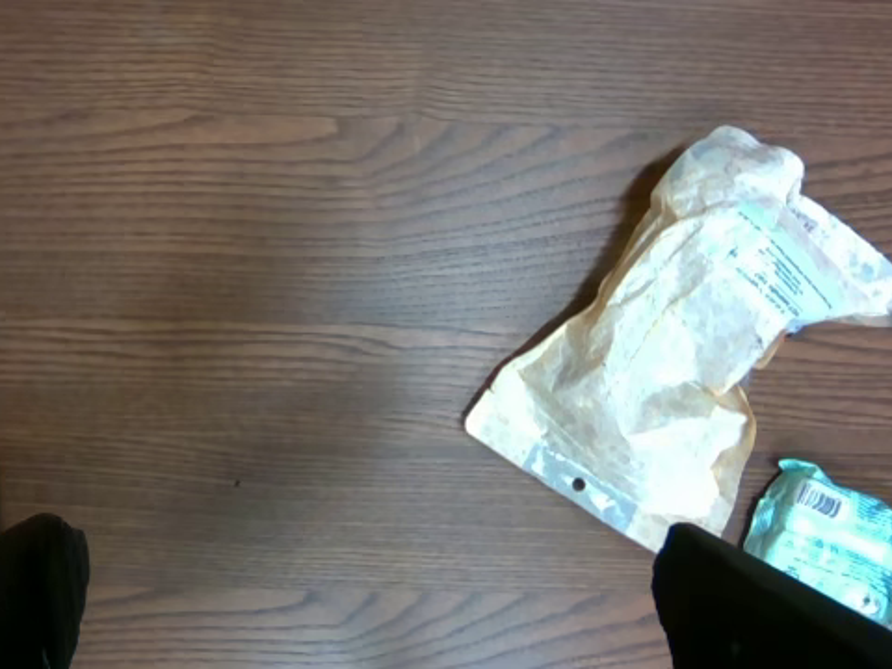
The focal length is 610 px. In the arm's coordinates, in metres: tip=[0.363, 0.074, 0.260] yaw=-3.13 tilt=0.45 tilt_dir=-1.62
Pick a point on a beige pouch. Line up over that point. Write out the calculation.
Beige pouch: at (612, 411)
Going straight down, the gripper lands at: (349, 387)
Gap right in the image ≈ 0.144 m
Gap up in the image ≈ -0.009 m
Image right, in the arm's axes = (cos(yaw), sin(yaw)) = (cos(-3.13), sin(-3.13)) = (-1.000, -0.012)
Image up, in the arm's axes = (-sin(yaw), cos(yaw)) = (0.012, -1.000)
Move = gap right × image right + gap up × image up = 0.144 × (-1.000, -0.012) + (-0.009) × (0.012, -1.000) = (-0.144, 0.007) m
New position = tip + move = (0.363, 0.074) + (-0.144, 0.007) = (0.219, 0.081) m
Length of the move = √((-0.144)² + 0.007²) = 0.144 m
Lined up before moving (within 0.02 m)? 0.144 ≥ 0.02, so no
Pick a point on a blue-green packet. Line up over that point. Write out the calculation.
Blue-green packet: at (831, 536)
Going straight down, the gripper lands at: (349, 387)
Gap right in the image ≈ 0.281 m
Gap up in the image ≈ -0.081 m
Image right, in the arm's axes = (cos(yaw), sin(yaw)) = (cos(-3.13), sin(-3.13)) = (-1.000, -0.012)
Image up, in the arm's axes = (-sin(yaw), cos(yaw)) = (0.012, -1.000)
Move = gap right × image right + gap up × image up = 0.281 × (-1.000, -0.012) + (-0.081) × (0.012, -1.000) = (-0.282, 0.078) m
New position = tip + move = (0.363, 0.074) + (-0.282, 0.078) = (0.081, 0.152) m
Length of the move = √((-0.282)² + 0.078²) = 0.293 m
Lined up before moving (within 0.02 m)? 0.293 ≥ 0.02, so no
